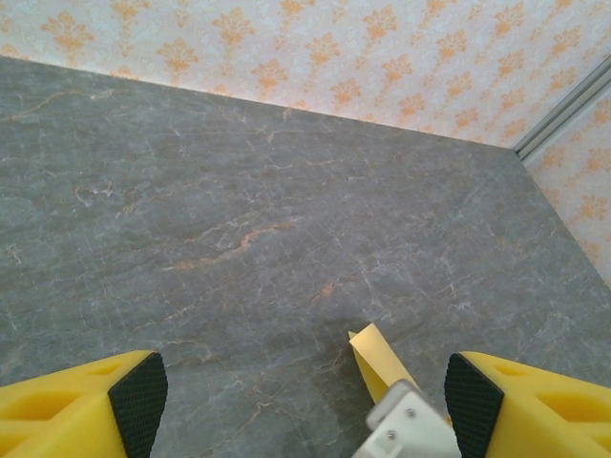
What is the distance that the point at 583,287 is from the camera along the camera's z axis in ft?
2.082

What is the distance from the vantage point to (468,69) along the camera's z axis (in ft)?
2.213

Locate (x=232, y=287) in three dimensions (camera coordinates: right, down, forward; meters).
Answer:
(-0.074, 0.063, 0.409)

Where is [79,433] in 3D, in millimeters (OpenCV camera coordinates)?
(-36, 33, 61)

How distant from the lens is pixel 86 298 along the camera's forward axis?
35.0 cm

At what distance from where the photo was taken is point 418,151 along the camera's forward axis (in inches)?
27.73

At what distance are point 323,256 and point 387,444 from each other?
25.2cm

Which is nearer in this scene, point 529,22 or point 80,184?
point 80,184

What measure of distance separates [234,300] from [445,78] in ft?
1.839

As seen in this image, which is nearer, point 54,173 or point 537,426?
point 537,426

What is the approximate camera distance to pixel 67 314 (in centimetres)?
33.7

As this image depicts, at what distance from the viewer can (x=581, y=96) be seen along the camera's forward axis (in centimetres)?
75.9

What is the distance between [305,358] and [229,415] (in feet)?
0.311

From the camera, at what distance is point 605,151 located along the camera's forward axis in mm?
736

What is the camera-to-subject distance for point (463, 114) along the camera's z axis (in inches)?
30.01

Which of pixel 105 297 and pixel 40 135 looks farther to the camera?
pixel 40 135

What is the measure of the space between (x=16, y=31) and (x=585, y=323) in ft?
2.997

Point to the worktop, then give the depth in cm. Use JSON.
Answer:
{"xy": [239, 191], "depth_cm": 49.3}
